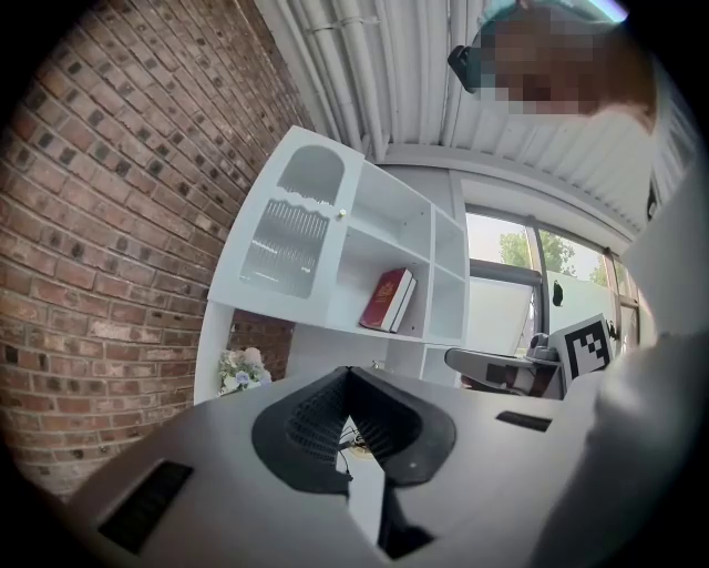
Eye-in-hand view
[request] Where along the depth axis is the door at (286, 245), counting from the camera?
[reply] In this image, the depth of the door at (286, 245) is roughly 16.6 inches.
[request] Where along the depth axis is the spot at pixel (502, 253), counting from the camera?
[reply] In this image, the depth of the spot at pixel (502, 253) is roughly 51.1 inches.
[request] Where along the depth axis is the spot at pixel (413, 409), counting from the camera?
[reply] In this image, the depth of the spot at pixel (413, 409) is roughly 2.3 inches.
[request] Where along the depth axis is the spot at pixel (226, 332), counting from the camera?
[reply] In this image, the depth of the spot at pixel (226, 332) is roughly 19.1 inches.
